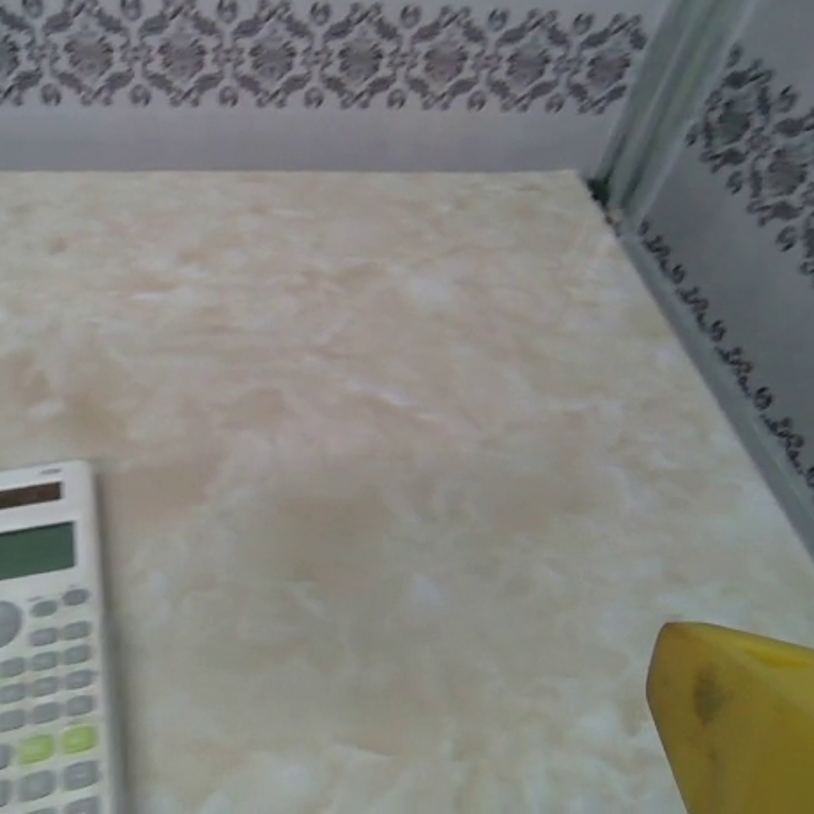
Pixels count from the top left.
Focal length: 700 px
lateral correction for the grey calculator at (7, 646) - Left.
fingertip approach offset of the grey calculator at (7, 646) - 4.8 inches.
